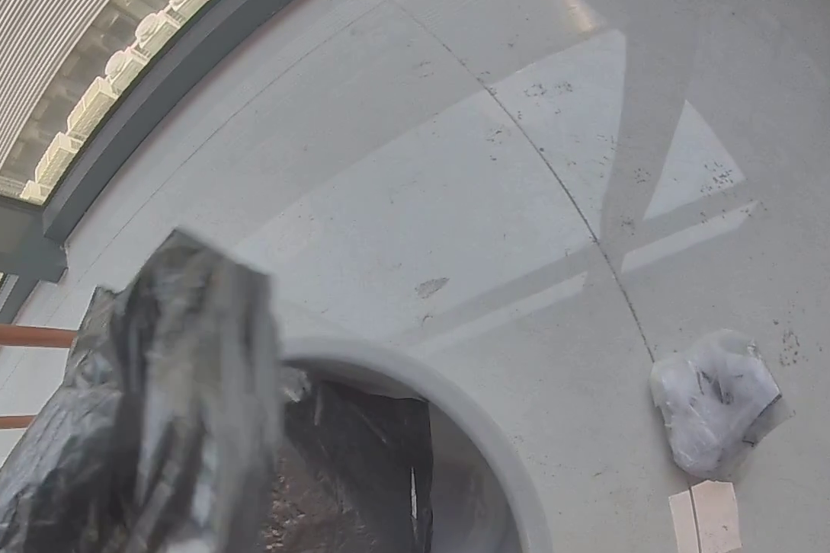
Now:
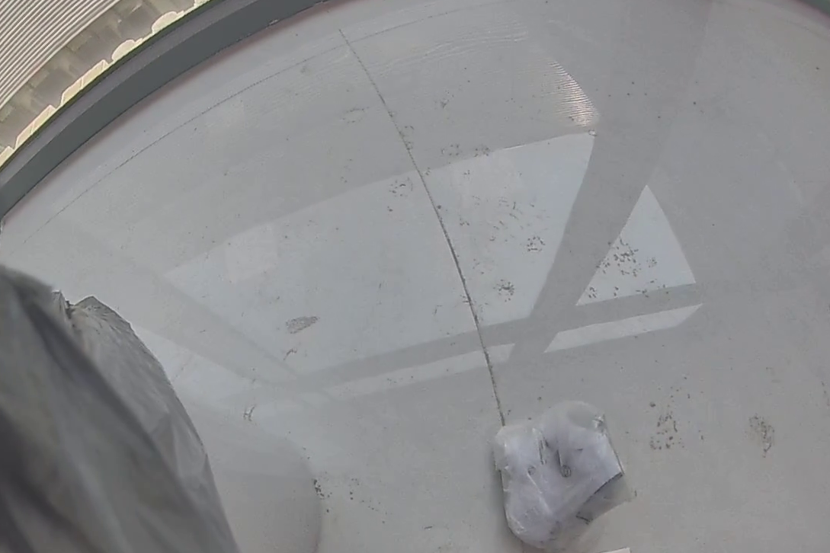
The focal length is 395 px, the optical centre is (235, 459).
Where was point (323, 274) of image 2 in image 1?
[442, 234]
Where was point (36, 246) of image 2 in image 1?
[110, 261]
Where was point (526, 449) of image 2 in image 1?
[684, 382]
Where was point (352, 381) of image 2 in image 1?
[498, 338]
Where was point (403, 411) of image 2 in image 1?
[555, 361]
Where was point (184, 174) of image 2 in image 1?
[259, 157]
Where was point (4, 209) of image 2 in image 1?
[66, 232]
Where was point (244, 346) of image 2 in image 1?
[374, 319]
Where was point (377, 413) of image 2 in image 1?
[529, 366]
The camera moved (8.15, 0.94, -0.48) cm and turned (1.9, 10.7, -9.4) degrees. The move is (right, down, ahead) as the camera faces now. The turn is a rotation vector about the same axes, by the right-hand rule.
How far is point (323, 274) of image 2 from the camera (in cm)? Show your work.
In image 1: (442, 234)
Lens distortion: too large to triangulate
Depth by eye ≈ 37.7 cm
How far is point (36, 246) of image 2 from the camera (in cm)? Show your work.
In image 1: (110, 261)
Lens distortion: too large to triangulate
Depth by eye ≈ 62.7 cm
